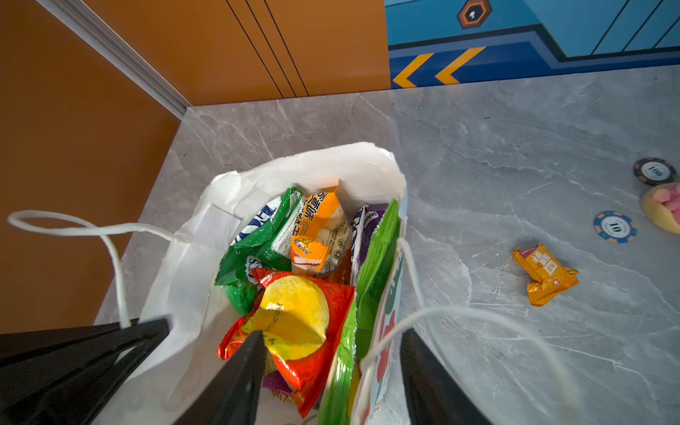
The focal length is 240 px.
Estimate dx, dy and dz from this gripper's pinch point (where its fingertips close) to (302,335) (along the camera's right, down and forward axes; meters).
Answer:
(-0.020, 0.034, 0.072)

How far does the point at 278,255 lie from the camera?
216mm

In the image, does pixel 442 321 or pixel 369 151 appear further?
pixel 442 321

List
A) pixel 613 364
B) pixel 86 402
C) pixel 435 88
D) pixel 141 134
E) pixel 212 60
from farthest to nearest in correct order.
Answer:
pixel 141 134 → pixel 212 60 → pixel 435 88 → pixel 613 364 → pixel 86 402

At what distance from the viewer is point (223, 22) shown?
46.9 cm

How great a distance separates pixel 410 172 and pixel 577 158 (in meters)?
0.239

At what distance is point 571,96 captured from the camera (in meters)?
0.391

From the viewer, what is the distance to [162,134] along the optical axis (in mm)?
683

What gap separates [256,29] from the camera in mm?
468

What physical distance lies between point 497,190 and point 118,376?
0.473 meters

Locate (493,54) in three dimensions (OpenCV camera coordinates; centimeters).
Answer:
(28.7, -25.1, 42.2)

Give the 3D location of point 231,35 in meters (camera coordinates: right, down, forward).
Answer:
(-0.206, -0.327, 0.491)

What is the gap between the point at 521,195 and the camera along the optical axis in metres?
0.362

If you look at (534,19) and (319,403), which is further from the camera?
(534,19)

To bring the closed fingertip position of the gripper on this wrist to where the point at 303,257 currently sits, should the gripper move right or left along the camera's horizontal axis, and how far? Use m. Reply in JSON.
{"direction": "left", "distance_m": 0.022}

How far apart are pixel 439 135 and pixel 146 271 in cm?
66.8

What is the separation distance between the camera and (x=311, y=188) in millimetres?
214

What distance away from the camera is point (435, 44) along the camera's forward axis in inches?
16.80

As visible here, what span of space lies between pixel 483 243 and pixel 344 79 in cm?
41.2

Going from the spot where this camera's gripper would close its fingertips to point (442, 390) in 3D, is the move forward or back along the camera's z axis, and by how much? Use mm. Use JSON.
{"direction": "back", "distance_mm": 31}

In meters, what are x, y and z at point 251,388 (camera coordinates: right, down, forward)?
(-0.027, 0.058, 0.081)

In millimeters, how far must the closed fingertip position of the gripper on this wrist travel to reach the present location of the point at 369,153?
115

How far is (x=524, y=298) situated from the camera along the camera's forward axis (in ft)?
1.047

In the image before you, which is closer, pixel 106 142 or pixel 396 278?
pixel 396 278

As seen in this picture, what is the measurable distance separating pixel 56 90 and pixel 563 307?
93.9cm

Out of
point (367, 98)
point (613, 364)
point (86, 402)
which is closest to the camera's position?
point (86, 402)

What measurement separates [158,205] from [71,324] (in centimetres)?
29.3
